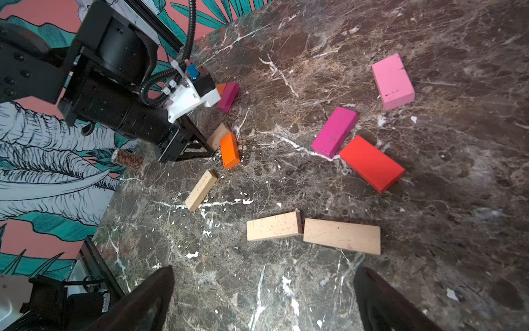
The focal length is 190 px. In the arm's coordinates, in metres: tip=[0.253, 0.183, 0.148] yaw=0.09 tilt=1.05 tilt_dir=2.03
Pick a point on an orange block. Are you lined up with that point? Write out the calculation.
Orange block: at (228, 141)
Spot straight below the gripper: (332, 275)
Error right in the image ≈ -0.149 m
Error up in the image ≈ 0.205 m
Image right, in the arm's axes = (cos(yaw), sin(yaw)) = (cos(0.09), sin(0.09)) = (0.996, 0.090)
Image up, in the arm's axes = (-sin(yaw), cos(yaw)) = (-0.090, 0.996)
Move = error right * image right + error up * image up = -0.149 * (0.996, 0.090) + 0.205 * (-0.090, 0.996) = (-0.167, 0.191) m
Goal = tip + move = (0.253, 0.183) + (-0.167, 0.191) = (0.086, 0.374) m
Length of the move = sqrt((-0.167)^2 + 0.191^2) = 0.254 m
Lined up (within 0.02 m)? 0.254 >= 0.02, so no
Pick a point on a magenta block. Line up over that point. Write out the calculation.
Magenta block: at (232, 86)
Spot straight below the gripper: (332, 275)
Error right in the image ≈ -0.148 m
Error up in the image ≈ 0.336 m
Image right, in the arm's axes = (cos(yaw), sin(yaw)) = (cos(0.09), sin(0.09)) = (0.996, 0.090)
Image up, in the arm's axes = (-sin(yaw), cos(yaw)) = (-0.090, 0.996)
Move = error right * image right + error up * image up = -0.148 * (0.996, 0.090) + 0.336 * (-0.090, 0.996) = (-0.178, 0.321) m
Goal = tip + move = (0.253, 0.183) + (-0.178, 0.321) = (0.075, 0.504) m
Length of the move = sqrt((-0.178)^2 + 0.321^2) = 0.367 m
Lined up before the move (within 0.02 m)? 0.367 >= 0.02, so no
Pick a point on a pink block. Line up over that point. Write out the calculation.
Pink block: at (394, 84)
Spot straight below the gripper: (332, 275)
Error right in the image ≈ 0.106 m
Error up in the image ≈ 0.184 m
Image right, in the arm's axes = (cos(yaw), sin(yaw)) = (cos(0.09), sin(0.09)) = (0.996, 0.090)
Image up, in the arm's axes = (-sin(yaw), cos(yaw)) = (-0.090, 0.996)
Move = error right * image right + error up * image up = 0.106 * (0.996, 0.090) + 0.184 * (-0.090, 0.996) = (0.089, 0.193) m
Goal = tip + move = (0.253, 0.183) + (0.089, 0.193) = (0.342, 0.376) m
Length of the move = sqrt(0.089^2 + 0.193^2) = 0.213 m
Lined up before the move (within 0.02 m)? 0.213 >= 0.02, so no
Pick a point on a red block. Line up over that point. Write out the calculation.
Red block: at (381, 171)
Spot straight below the gripper: (332, 275)
Error right in the image ≈ 0.069 m
Error up in the image ≈ 0.090 m
Image right, in the arm's axes = (cos(yaw), sin(yaw)) = (cos(0.09), sin(0.09)) = (0.996, 0.090)
Image up, in the arm's axes = (-sin(yaw), cos(yaw)) = (-0.090, 0.996)
Move = error right * image right + error up * image up = 0.069 * (0.996, 0.090) + 0.090 * (-0.090, 0.996) = (0.061, 0.096) m
Goal = tip + move = (0.253, 0.183) + (0.061, 0.096) = (0.314, 0.279) m
Length of the move = sqrt(0.061^2 + 0.096^2) = 0.114 m
Lined up before the move (within 0.02 m)? 0.114 >= 0.02, so no
